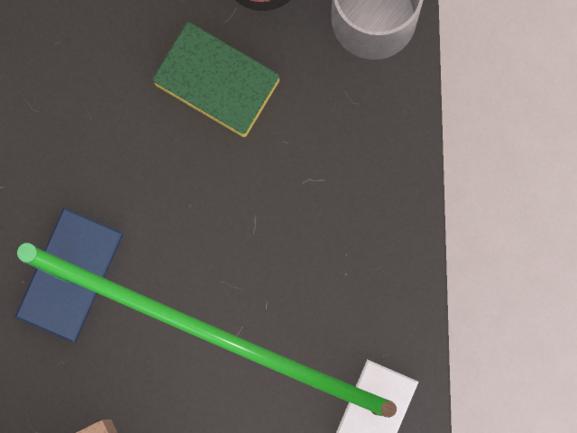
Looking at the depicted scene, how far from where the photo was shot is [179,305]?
1.694m

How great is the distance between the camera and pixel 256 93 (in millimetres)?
1687

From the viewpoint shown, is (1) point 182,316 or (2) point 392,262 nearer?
(1) point 182,316

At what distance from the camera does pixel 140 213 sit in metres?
1.703

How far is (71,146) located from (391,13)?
320mm

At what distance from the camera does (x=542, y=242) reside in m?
2.617

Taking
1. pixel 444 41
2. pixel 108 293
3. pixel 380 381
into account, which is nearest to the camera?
pixel 108 293

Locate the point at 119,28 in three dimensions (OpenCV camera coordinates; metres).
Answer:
(-0.157, -0.174, 1.720)

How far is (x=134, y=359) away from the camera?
168.9cm

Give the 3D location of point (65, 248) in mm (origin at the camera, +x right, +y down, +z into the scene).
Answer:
(-203, 29, 1685)

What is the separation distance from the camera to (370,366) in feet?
5.483

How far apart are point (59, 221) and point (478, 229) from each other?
3.435 ft

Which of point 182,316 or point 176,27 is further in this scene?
point 176,27

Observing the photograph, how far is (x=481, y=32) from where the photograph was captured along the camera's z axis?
104.26 inches

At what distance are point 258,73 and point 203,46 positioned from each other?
2.21 inches

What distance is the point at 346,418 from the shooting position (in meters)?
1.667

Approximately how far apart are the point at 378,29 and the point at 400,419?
35.9 cm
